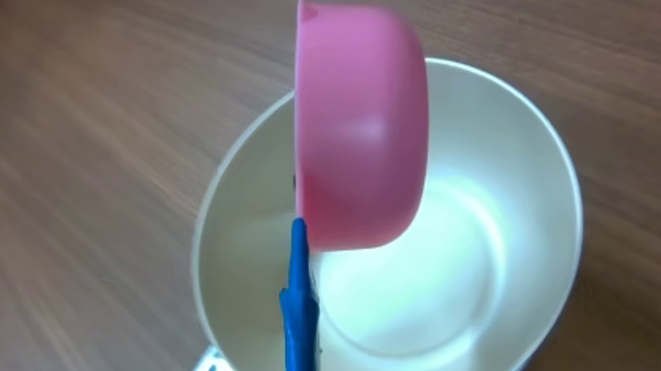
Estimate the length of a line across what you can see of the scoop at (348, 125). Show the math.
Real size: about 3.4 cm
Edges: (295, 125), (428, 125)
Apparent size = 428 - 295 = 133 px
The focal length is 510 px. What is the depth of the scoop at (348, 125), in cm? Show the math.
Distance from the camera = focal length * real size / apparent size = 510 * 3.4 / 133 = 13.0 cm
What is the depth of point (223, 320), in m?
0.239
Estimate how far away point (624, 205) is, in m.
0.271
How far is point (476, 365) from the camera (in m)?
0.226
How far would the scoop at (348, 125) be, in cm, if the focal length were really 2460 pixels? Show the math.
Distance from the camera = focal length * real size / apparent size = 2460 * 3.4 / 133 = 62.9 cm
